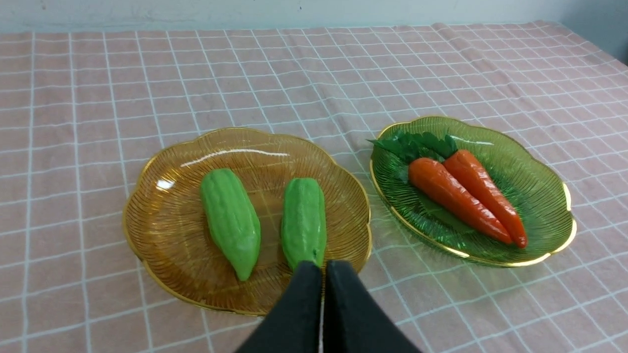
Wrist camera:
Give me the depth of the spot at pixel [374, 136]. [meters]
Somewhere near 0.639 m.
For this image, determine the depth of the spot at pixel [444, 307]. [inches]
Estimated at 17.9 in.
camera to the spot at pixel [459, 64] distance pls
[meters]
Roughly 0.847 m.
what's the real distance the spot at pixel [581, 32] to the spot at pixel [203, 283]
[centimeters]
roughly 118.1 cm
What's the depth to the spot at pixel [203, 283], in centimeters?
It's roughly 42.8 cm from the lens.
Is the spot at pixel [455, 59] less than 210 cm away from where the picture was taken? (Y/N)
Y
